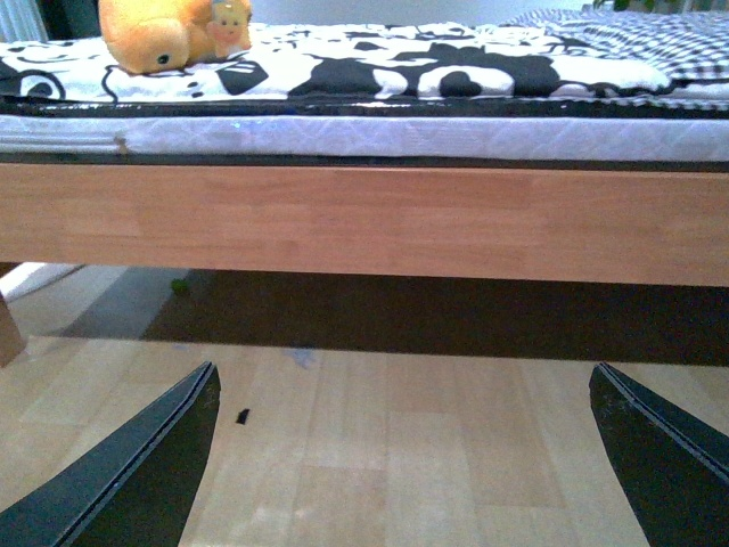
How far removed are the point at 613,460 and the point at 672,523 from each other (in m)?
0.01

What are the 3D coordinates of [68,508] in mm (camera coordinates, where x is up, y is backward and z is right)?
(-31, -61, -40)

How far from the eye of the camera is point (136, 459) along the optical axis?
0.07m

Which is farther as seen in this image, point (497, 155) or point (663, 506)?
point (497, 155)

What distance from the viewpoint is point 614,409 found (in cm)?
9.1

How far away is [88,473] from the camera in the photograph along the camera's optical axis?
0.221 feet

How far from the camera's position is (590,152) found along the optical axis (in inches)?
23.79

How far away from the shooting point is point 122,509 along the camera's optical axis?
0.220 ft

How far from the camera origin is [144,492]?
2.84 inches

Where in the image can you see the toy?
(161, 34)

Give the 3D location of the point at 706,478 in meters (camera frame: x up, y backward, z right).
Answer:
(-0.031, -0.071, 0.054)

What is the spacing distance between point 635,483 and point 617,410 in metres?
0.01

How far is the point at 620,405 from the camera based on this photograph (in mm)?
89

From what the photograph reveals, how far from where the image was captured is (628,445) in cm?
8.7

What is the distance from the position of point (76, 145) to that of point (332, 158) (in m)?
0.37

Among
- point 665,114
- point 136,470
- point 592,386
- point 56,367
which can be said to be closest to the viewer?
point 136,470

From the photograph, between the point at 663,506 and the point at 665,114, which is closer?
the point at 663,506

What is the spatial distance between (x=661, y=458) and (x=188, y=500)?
0.09m
